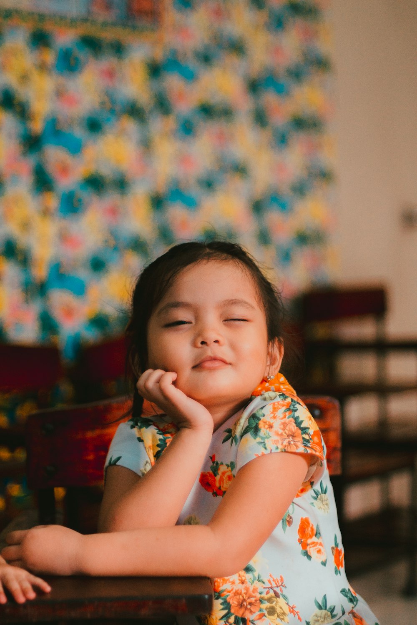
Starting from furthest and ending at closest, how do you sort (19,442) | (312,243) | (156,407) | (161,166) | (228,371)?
1. (312,243)
2. (161,166)
3. (19,442)
4. (156,407)
5. (228,371)

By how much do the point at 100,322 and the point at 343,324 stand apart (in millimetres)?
1363

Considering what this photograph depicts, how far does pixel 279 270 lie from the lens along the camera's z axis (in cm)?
327

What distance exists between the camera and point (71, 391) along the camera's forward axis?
8.62ft

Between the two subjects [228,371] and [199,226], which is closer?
[228,371]

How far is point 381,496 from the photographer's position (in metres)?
3.62

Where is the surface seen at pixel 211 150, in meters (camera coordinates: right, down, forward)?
(0.01, -0.71, 3.04)

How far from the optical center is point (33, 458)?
1136 mm

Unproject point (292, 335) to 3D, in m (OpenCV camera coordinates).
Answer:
(0.18, 0.05, 1.47)

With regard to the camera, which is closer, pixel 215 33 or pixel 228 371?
pixel 228 371

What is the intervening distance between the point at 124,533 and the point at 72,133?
2.12 meters

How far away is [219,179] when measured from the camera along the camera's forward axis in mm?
3066

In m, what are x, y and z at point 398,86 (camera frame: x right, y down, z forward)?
(1.03, -1.22, 3.77)

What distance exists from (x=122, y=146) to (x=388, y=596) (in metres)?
1.98

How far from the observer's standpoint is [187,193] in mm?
2947

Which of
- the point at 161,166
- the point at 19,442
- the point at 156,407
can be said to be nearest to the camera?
the point at 156,407

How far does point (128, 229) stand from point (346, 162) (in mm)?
1352

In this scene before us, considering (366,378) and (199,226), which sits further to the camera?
(366,378)

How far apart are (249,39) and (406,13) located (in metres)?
1.14

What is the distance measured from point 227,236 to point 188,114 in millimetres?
540

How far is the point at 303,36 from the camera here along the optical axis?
3363 mm

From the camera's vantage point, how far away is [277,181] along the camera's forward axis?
3.29 metres

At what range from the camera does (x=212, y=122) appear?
304 centimetres
